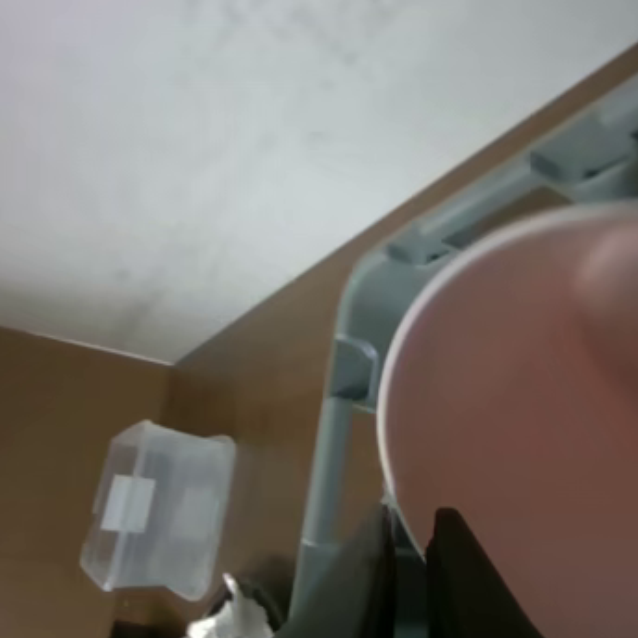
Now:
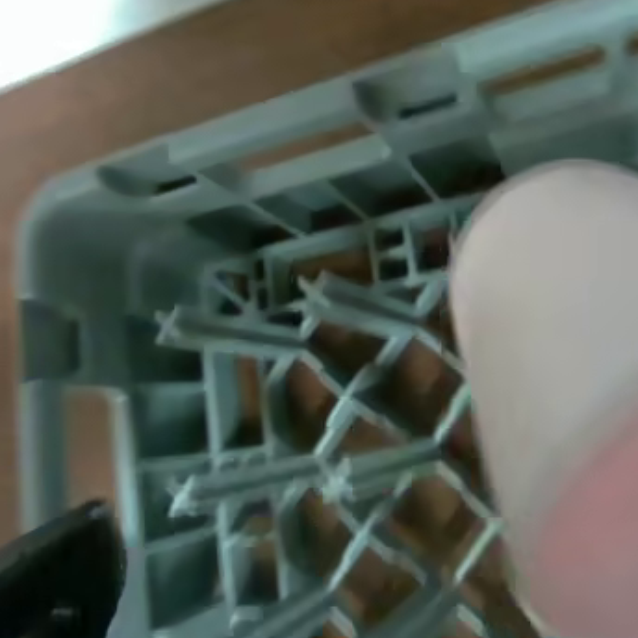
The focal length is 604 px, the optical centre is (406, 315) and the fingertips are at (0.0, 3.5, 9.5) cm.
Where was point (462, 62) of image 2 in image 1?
[604, 116]
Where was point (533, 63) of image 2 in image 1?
out of view
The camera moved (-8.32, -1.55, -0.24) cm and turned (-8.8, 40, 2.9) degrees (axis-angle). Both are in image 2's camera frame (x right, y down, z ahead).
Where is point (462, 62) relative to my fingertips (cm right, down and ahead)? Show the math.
Match in image 1: (604, 116)
Lens distortion: small
Without the rotation = (604, 116) rotated by (8.8, -40, -2.9) degrees = (147, -4)
Shift in x = 147 - 462 = -315 px
Pixels from centre = 147 - 406 = -259 px
Depth = (focal length × move right - pixels from centre × move ahead) / shift = (604 × (-8.32) - (-259) × (-0.24)) / (-315) = (-5025.28 - 62.16) / (-315) = -5087.44 / (-315) = 16.2 cm
Right of the camera = (x - centre x) × depth / focal length = (462 - 406) × 16.2 / 604 = 1.5 cm
Down from the camera = (y - centre y) × depth / focal length = (62 - 315) × 16.2 / 604 = -6.8 cm
Offset = (right, down, depth) - fingertips = (1.5, -6.8, 16.2) - (0.0, 3.5, 9.5) = (1.5, -10.3, 6.7) cm
Is that point where the fingertips would close? no
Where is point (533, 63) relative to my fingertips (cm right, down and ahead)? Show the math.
Match in image 1: out of view, so can't triangulate
Depth by eye ≈ 16.5 cm
Right of the camera = (x - centre x) × depth / focal length = (533 - 406) × 16.5 / 604 = 3.5 cm
Down from the camera = (y - centre y) × depth / focal length = (63 - 315) × 16.5 / 604 = -6.9 cm
Offset = (right, down, depth) - fingertips = (3.5, -6.9, 16.5) - (0.0, 3.5, 9.5) = (3.5, -10.4, 7.0) cm
Is that point where the fingertips would close? no
